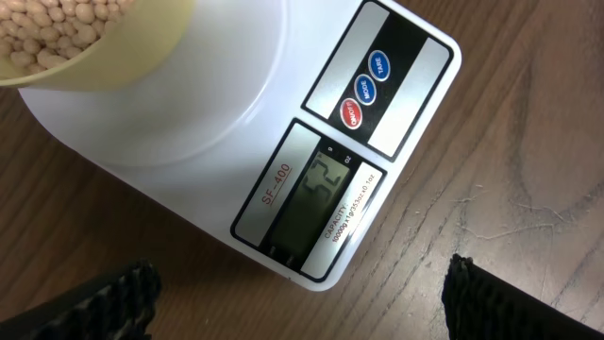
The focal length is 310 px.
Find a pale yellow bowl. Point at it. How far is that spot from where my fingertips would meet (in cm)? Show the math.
Where the fingertips would meet: pixel (301, 279), depth ≈ 9.5 cm
Pale yellow bowl: pixel (130, 51), depth ≈ 11.6 cm
Ahead = object depth - fingertip depth = 11.6 - 9.5 = 2.1 cm
Right of the fingertips ≈ -6.5 cm
Down from the fingertips ≈ -7.9 cm
Total distance = √(ahead² + right² + down²) = √(2.1² + (-6.5)² + (-7.9)²) = 10.4 cm
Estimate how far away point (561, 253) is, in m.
0.167
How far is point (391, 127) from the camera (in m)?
0.159
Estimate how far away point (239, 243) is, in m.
0.156
